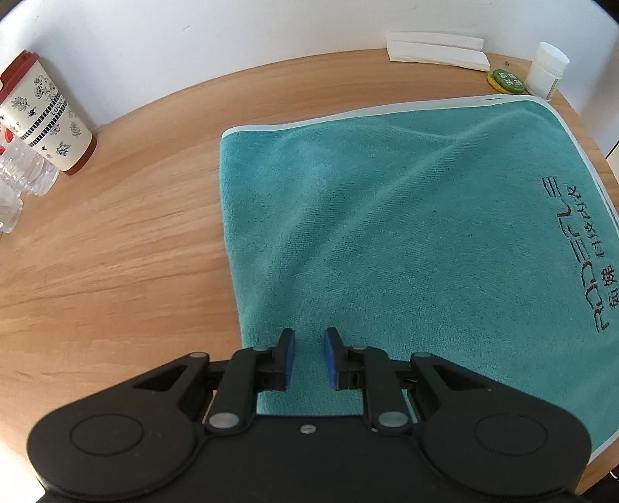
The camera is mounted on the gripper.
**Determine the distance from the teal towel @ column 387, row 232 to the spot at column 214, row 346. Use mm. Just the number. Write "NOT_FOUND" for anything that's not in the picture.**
141

